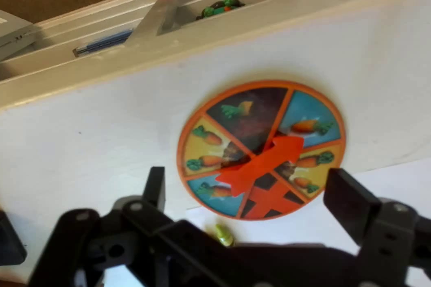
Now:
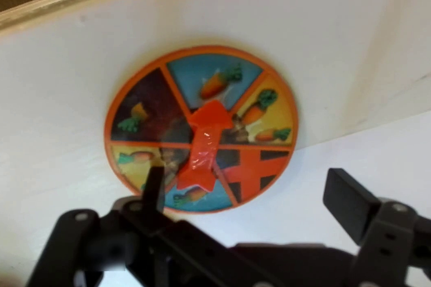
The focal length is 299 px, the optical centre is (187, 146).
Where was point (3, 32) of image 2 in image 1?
[118, 72]
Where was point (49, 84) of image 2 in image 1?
[146, 112]
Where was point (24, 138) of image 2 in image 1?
[118, 153]
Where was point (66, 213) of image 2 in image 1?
on the gripper
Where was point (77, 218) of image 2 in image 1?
on the gripper
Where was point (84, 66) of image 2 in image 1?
[176, 99]
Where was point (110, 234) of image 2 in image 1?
on the gripper
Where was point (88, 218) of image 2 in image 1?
on the gripper
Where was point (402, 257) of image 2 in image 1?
on the gripper
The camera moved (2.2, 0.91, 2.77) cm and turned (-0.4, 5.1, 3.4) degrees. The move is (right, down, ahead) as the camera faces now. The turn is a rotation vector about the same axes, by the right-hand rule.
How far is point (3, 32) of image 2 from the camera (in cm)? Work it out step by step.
Same point in image 1: (118, 72)
Lens distortion: small
With the camera's turn undone = (118, 72) rotated by (0.4, -5.1, -3.4) degrees = (85, 73)
Disparity in x = 85 - 3 = 82 px
Pixels from centre = 85 - 187 = -102 px
Depth = (focal length * move right - pixels from centre * move ahead) / disparity = (299 * 2.2 - (-102) * 2.77) / 82 = (657.8 - (-282.54)) / 82 = 940.34 / 82 = 11.5 cm
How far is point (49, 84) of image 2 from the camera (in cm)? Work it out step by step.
Same point in image 1: (146, 112)
Lens distortion: small
With the camera's turn undone = (146, 112) rotated by (0.4, -5.1, -3.4) degrees = (116, 113)
Disparity in x = 116 - 49 = 67 px
Pixels from centre = 116 - 187 = -71 px
Depth = (focal length * move right - pixels from centre * move ahead) / disparity = (299 * 2.2 - (-71) * 2.77) / 67 = (657.8 - (-196.67)) / 67 = 854.47 / 67 = 12.8 cm
